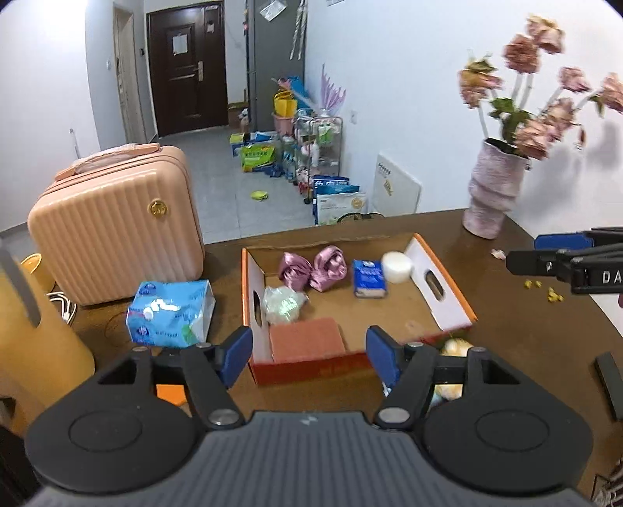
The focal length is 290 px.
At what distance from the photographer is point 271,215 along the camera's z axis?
2.105 meters

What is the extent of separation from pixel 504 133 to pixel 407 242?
1.096 feet

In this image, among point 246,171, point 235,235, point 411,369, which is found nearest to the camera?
point 411,369

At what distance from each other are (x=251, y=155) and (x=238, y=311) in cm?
245.1

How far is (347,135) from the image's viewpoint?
188.5 cm

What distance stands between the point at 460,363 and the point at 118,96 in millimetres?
3507

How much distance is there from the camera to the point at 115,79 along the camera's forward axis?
208.2 cm

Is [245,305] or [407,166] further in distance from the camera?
[407,166]

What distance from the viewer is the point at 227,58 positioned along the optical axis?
3.447 meters

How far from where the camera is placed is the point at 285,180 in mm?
2545

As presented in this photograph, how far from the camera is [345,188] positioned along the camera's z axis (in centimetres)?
184.1

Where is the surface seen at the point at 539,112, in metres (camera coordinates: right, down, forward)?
(0.645, -0.416, 0.547)

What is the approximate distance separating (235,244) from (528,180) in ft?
2.763

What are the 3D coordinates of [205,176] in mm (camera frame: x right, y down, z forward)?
(-1033, -829, 2667)

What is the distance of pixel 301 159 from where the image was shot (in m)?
2.209

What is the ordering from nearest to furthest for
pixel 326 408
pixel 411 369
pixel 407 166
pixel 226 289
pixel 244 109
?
pixel 411 369 → pixel 326 408 → pixel 226 289 → pixel 407 166 → pixel 244 109

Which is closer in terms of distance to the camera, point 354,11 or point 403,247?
point 403,247

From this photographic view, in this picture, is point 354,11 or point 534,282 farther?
point 354,11

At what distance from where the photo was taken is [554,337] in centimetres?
41.4

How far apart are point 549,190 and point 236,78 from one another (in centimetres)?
439.9

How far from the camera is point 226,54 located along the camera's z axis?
3401 millimetres

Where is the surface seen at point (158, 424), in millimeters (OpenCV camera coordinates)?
(-34, 37, 51)

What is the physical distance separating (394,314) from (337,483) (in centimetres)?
45.8
